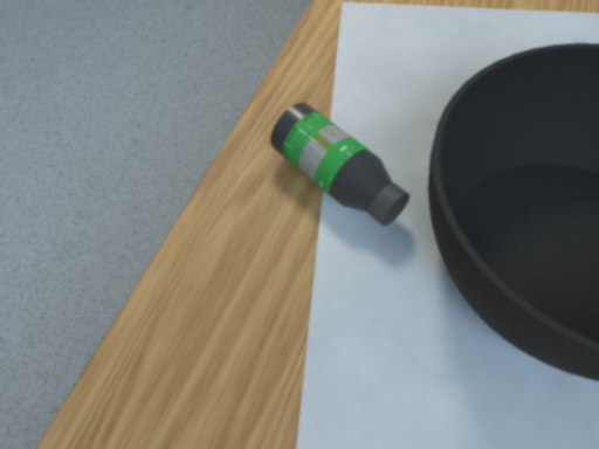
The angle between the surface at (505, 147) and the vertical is 26°.
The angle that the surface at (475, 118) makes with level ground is 76°.
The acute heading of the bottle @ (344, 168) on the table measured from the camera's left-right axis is 47°.
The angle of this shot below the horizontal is 58°.
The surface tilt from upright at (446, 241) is 8°.
